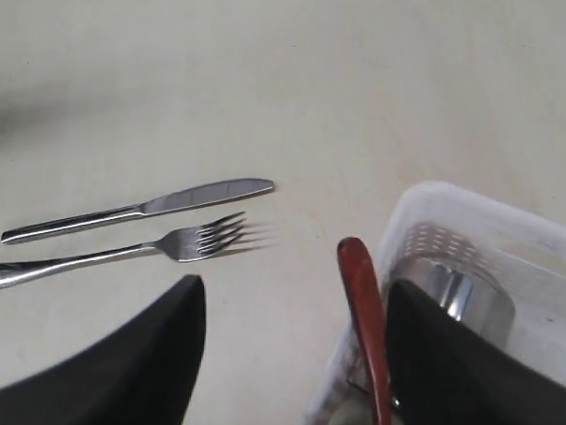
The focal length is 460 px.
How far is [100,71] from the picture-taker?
1.357 ft

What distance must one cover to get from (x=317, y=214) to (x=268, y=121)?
0.300ft

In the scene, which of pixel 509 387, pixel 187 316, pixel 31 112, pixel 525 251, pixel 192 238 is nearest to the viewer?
pixel 509 387

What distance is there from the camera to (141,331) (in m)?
0.086

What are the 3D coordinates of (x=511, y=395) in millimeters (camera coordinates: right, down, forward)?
(33, 26, 68)

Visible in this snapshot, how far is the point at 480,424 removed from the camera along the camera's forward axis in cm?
6.8

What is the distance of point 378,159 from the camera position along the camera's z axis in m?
0.337

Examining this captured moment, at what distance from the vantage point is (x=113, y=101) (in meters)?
0.397

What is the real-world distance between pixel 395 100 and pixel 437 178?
0.240 feet

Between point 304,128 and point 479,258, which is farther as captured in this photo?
point 304,128

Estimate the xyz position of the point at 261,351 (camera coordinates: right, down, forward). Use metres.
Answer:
(-0.014, 0.088, 0.296)

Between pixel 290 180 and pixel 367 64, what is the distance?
0.120 meters

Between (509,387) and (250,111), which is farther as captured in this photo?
(250,111)

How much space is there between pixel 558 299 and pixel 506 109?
0.148 metres

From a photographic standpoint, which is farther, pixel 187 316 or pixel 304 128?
pixel 304 128

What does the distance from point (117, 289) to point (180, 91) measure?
0.172 meters

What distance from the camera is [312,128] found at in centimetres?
35.6

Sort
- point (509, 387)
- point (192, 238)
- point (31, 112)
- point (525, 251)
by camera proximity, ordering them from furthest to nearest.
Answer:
point (31, 112) > point (192, 238) > point (525, 251) > point (509, 387)

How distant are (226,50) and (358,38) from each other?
0.376ft

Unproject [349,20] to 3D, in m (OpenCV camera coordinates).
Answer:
(0.057, -0.166, 0.395)

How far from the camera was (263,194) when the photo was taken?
1.115 feet

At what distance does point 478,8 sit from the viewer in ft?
1.241

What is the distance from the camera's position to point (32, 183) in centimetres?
37.5
